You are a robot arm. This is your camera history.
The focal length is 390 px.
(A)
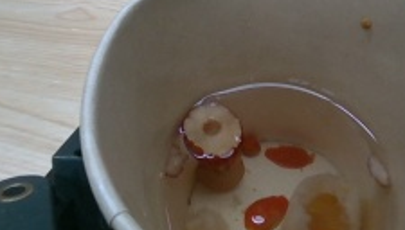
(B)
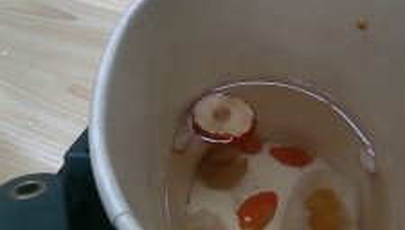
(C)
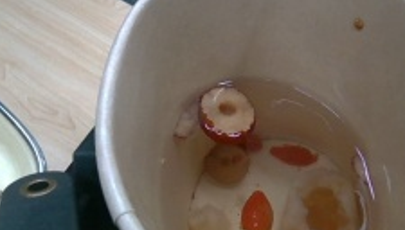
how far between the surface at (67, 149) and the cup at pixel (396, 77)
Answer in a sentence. The 3D distance between the surface at (67, 149) and the cup at pixel (396, 77) comes to 12.6 inches.
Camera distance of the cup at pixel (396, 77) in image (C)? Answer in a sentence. Along the camera's viewing axis, the cup at pixel (396, 77) in image (C) is 3.6 inches out.
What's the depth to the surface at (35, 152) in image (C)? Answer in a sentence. The camera is separated from the surface at (35, 152) in image (C) by 8.1 inches.
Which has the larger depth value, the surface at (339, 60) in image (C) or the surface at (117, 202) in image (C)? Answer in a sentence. Between the surface at (117, 202) in image (C) and the surface at (339, 60) in image (C), the one that lies farther from the camera is the surface at (339, 60) in image (C).
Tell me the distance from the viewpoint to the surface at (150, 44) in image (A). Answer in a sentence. The surface at (150, 44) in image (A) is at a depth of 3.6 inches.
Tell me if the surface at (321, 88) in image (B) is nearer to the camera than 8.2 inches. Yes
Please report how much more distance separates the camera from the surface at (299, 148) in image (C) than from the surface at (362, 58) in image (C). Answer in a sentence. The surface at (299, 148) in image (C) sits deeper in the scene than the surface at (362, 58) in image (C), by 1.0 inches.
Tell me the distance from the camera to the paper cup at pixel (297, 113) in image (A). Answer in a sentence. Along the camera's viewing axis, the paper cup at pixel (297, 113) in image (A) is 5.3 inches out.
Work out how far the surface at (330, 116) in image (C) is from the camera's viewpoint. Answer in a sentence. Looking through the camera, the surface at (330, 116) in image (C) is about 5.1 inches away.
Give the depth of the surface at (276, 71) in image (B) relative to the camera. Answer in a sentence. Looking through the camera, the surface at (276, 71) in image (B) is about 5.3 inches away.
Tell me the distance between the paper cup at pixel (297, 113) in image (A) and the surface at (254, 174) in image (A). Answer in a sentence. The distance of the paper cup at pixel (297, 113) in image (A) from the surface at (254, 174) in image (A) is about 1.0 inches.
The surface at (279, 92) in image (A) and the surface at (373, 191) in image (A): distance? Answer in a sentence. The 3D distance between the surface at (279, 92) in image (A) and the surface at (373, 191) in image (A) comes to 1.8 inches.
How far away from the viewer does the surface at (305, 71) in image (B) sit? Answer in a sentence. In camera coordinates, the surface at (305, 71) in image (B) has a depth of 5.1 inches.
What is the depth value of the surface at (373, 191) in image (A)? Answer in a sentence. Measured from the camera, the surface at (373, 191) in image (A) is 4.2 inches away.
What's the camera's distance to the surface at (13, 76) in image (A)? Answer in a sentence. The depth of the surface at (13, 76) in image (A) is 7.5 inches.
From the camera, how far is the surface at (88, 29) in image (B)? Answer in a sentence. The camera is separated from the surface at (88, 29) in image (B) by 10.3 inches.
